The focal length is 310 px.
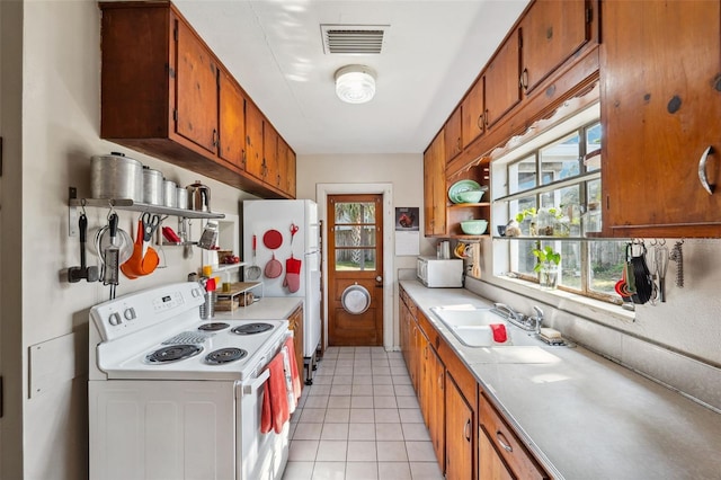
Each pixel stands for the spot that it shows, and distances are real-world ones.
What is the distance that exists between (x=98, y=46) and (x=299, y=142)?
85.2 inches

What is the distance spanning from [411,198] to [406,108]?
1.56 meters

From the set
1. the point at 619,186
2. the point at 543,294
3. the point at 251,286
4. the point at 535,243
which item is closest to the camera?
the point at 619,186

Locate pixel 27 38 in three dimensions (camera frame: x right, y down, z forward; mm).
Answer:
(-1177, -711, 1108)

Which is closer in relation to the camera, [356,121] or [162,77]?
[162,77]

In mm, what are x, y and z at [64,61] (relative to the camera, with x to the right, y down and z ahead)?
(-1177, -711, 1247)

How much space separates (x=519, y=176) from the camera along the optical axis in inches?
101

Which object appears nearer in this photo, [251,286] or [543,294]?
[543,294]

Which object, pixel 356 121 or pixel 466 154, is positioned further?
pixel 356 121

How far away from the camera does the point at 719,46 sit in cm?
63

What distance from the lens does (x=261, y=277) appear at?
3098 mm

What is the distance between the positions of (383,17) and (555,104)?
2.90 feet

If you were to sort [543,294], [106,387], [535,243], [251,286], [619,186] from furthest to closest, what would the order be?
[251,286] > [535,243] > [543,294] > [106,387] > [619,186]

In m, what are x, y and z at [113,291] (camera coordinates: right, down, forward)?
(-1.18, 0.25, 1.50)

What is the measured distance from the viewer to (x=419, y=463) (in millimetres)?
2047

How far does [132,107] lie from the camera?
1.42 meters

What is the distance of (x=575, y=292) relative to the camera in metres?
1.81

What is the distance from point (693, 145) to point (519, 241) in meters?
1.95

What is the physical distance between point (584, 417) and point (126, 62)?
2232 mm

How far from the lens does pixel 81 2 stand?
4.33 ft

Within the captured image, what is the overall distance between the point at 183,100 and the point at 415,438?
8.51 ft

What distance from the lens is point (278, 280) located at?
10.2 ft

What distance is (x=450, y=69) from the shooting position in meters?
1.95
